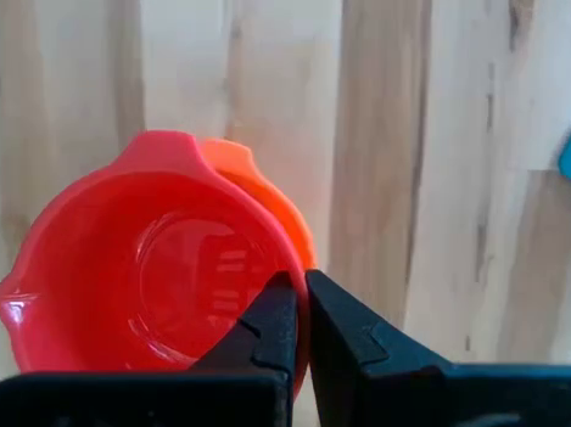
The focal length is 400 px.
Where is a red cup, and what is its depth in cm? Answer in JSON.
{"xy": [155, 249], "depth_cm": 13.4}
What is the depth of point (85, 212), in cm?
11.2
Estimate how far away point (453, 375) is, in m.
0.036
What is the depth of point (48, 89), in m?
0.176
